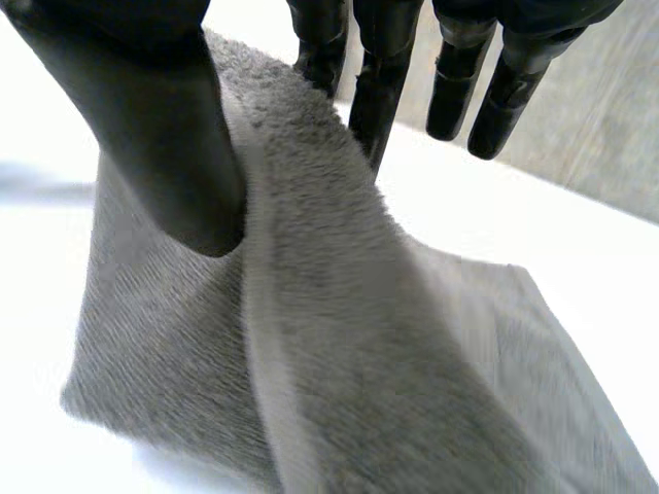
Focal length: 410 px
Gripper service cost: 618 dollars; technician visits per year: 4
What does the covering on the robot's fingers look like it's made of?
It looks like smooth black plastic or rubber.
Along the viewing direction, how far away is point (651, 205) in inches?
Depth: 22.9 inches.
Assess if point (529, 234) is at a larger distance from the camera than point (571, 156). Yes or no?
No
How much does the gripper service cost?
The gripper service costs 618 dollars.
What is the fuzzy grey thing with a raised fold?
A cloth, like a towel
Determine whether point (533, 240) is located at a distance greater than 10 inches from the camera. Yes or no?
Yes
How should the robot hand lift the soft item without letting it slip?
Pinch a fold firmly
